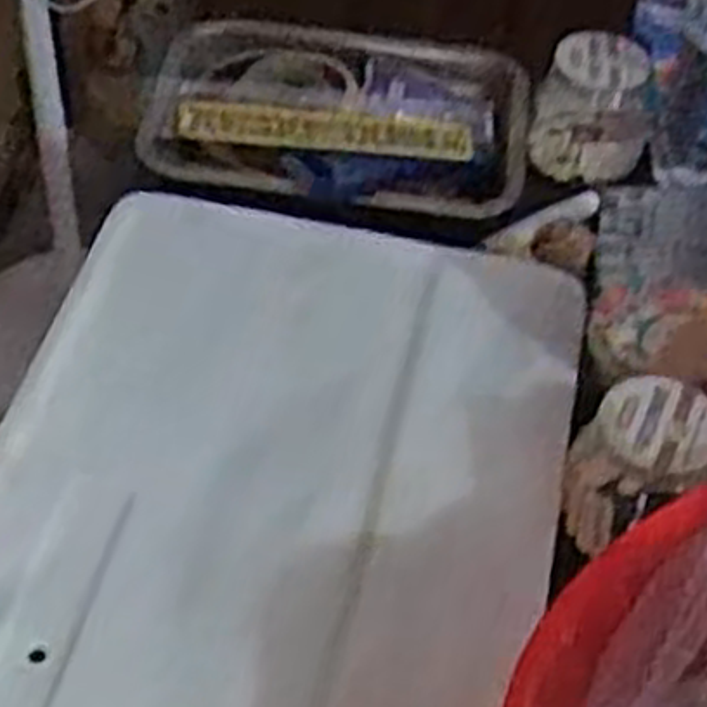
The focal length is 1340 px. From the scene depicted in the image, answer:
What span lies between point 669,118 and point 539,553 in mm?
364

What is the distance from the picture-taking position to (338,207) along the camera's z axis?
0.855 meters

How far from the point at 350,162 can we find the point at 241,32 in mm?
168

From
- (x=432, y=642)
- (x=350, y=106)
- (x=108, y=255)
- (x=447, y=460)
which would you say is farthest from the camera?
(x=350, y=106)

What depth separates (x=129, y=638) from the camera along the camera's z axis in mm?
658

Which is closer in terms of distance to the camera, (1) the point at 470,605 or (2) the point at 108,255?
(1) the point at 470,605

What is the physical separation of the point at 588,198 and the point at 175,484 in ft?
1.157

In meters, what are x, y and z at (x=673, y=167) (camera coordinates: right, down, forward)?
(0.221, -0.129, 0.930)

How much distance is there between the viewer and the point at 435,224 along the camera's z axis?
865 millimetres

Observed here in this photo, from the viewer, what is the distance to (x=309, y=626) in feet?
2.144

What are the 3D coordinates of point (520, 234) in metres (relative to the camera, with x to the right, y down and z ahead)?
(0.108, -0.077, 0.871)

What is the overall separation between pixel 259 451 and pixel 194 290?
0.135 meters

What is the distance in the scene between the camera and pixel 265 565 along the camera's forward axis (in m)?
0.681

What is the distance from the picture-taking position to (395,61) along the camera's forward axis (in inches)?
38.30

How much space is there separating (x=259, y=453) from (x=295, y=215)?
0.603 ft

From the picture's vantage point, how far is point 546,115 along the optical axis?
0.913 metres

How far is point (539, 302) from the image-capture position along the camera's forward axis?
79.4 centimetres

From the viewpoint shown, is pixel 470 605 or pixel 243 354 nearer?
pixel 470 605

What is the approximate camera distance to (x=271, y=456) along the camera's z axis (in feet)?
2.376

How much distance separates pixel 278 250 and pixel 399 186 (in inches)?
4.04

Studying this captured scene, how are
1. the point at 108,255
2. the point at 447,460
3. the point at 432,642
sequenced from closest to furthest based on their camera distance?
1. the point at 432,642
2. the point at 447,460
3. the point at 108,255

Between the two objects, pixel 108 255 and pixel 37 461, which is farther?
pixel 108 255

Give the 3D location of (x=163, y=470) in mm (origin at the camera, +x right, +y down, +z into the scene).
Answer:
(-102, 63, 725)
